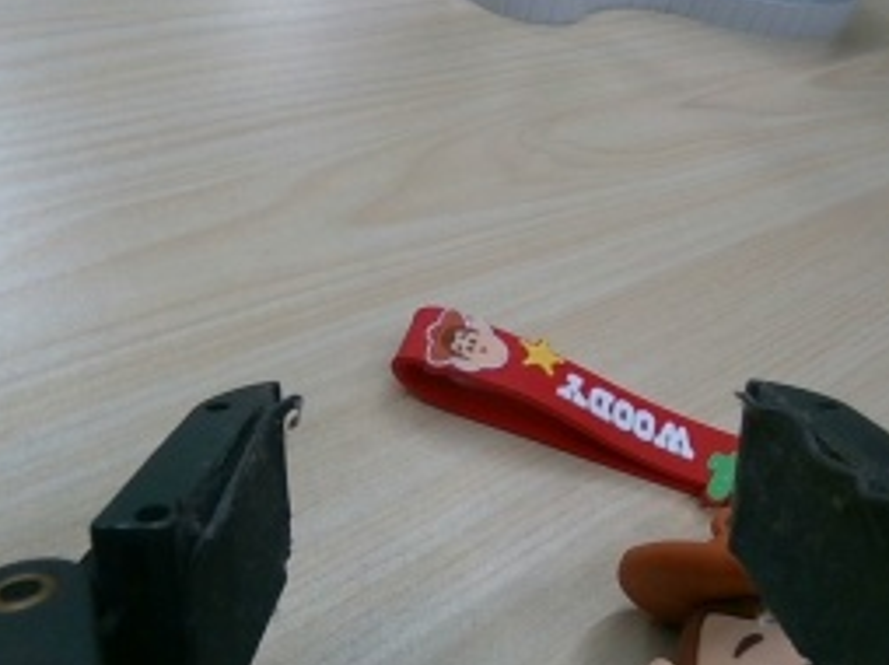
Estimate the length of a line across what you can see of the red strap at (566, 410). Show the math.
Real size ~ 1.7 cm
Opposite edges: (555, 444), (582, 368)
Size in pixels = sqrt((582 - 555)**2 + (444 - 368)**2) = 81 px
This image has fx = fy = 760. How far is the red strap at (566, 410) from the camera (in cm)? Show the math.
Depth = focal length * real size / size in pixels = 760 * 1.7 / 81 = 16.0 cm
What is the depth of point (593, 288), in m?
0.202
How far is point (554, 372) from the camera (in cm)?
15.8
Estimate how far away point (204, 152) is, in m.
0.210
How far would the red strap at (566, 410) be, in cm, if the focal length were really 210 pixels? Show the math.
Depth = focal length * real size / size in pixels = 210 * 1.7 / 81 = 4.4 cm
